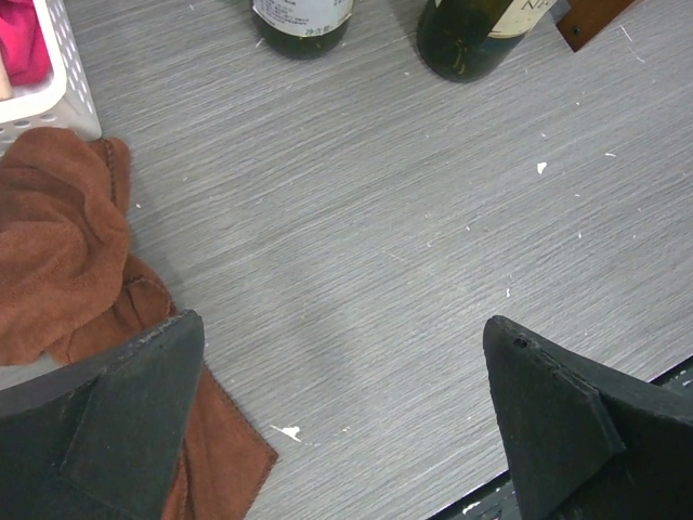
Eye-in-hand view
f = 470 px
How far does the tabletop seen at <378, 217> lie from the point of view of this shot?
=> About 35.0 centimetres from the camera.
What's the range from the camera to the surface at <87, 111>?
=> I'd say 29.9 centimetres.
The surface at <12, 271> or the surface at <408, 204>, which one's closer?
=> I'd say the surface at <12, 271>.
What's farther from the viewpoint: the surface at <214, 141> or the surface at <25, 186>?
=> Farther: the surface at <214, 141>
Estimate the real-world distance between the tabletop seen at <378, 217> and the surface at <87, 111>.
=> Somewhere around 20.7 centimetres.
